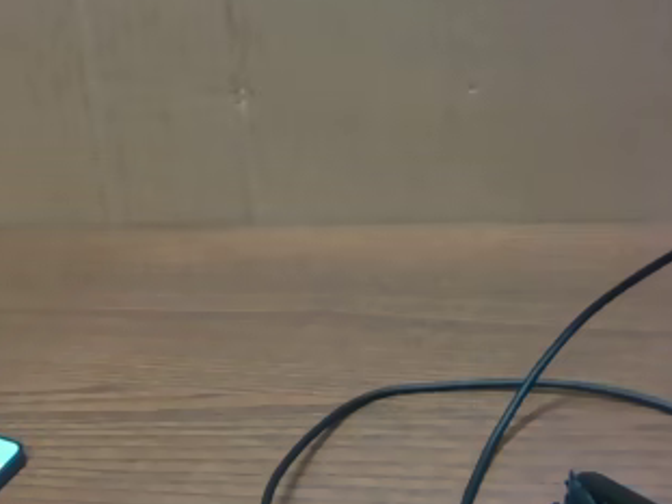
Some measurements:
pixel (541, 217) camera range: 61.3 cm
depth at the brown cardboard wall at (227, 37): 58.6 cm
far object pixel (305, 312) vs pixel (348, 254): pixel (348, 254)
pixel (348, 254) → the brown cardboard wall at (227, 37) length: 20.9 cm
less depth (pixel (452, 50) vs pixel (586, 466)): pixel (586, 466)
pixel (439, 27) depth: 56.4 cm
